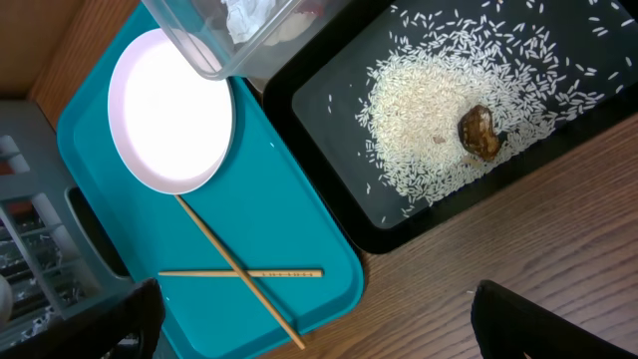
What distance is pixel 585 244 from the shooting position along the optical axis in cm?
25.6

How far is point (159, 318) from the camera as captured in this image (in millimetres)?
95

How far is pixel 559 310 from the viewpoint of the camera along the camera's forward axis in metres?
0.270

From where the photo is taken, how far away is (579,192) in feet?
0.825

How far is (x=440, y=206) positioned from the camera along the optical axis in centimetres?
28.8

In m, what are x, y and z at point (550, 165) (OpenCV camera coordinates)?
(0.186, -0.010, 0.255)

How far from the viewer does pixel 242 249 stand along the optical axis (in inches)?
14.99

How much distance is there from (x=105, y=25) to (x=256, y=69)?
0.931 feet

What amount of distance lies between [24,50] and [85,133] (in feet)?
0.427

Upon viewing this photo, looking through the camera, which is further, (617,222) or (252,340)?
(252,340)

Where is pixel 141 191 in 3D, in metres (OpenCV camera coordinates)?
(-0.233, 0.018, 0.429)

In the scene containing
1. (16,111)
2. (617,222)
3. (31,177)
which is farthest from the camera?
(16,111)

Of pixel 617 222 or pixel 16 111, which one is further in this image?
pixel 16 111

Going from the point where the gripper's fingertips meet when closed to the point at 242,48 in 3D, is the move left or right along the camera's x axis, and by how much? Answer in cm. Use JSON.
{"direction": "left", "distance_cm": 5.1}

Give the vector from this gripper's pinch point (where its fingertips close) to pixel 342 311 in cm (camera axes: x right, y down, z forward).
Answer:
(2.7, 10.2, 23.6)

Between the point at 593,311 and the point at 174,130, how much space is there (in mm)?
448

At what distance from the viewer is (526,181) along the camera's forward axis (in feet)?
0.863

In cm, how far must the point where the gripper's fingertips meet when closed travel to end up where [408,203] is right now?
22.4

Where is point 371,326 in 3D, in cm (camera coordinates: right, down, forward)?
(5.8, 15.6, 33.9)

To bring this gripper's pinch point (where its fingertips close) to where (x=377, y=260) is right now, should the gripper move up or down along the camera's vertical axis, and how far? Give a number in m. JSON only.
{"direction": "down", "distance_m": 0.048}

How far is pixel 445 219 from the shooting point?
0.892ft

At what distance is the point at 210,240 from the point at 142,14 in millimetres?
278

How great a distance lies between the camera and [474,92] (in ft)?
0.874

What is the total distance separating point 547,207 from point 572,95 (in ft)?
0.293

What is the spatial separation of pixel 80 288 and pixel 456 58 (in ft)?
1.599

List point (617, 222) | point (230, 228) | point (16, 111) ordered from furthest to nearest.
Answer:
1. point (16, 111)
2. point (230, 228)
3. point (617, 222)

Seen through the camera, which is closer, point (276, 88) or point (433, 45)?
point (433, 45)
